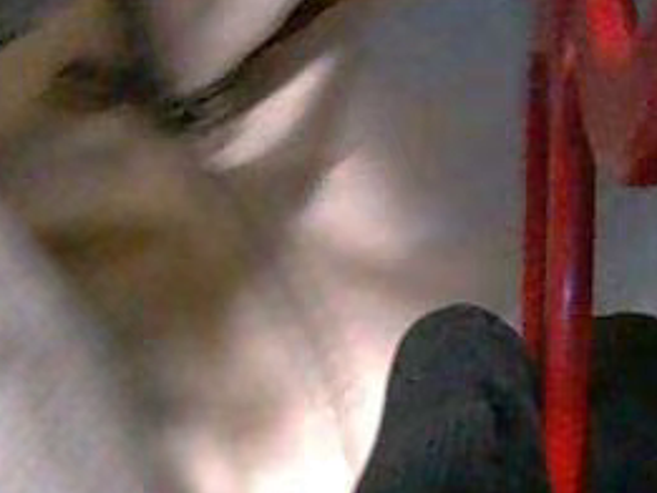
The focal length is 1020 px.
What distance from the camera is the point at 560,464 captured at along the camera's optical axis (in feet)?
0.22

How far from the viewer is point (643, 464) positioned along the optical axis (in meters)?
0.07

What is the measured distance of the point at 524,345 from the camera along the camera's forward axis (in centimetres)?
8.1

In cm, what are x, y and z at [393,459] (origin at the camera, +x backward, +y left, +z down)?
(-6.8, -0.5, 1.5)

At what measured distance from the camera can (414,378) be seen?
7.6 centimetres

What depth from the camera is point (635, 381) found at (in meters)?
0.07

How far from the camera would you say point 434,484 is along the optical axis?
0.209 ft

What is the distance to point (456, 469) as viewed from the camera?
65 mm

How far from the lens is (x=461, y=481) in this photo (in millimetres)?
64

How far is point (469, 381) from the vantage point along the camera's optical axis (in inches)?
2.85
